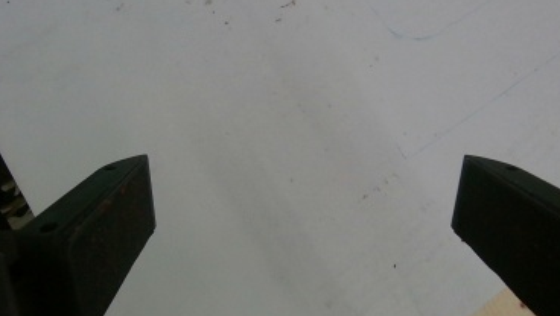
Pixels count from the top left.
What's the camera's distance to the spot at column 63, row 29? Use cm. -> ~23.9 cm
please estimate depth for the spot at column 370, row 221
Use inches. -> ~9.8 in
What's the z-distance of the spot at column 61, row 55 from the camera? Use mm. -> ~237 mm
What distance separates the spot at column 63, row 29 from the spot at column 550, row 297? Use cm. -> ~30.2 cm
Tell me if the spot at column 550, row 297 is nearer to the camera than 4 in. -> yes
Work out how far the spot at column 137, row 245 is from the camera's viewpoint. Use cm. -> ~8.2 cm
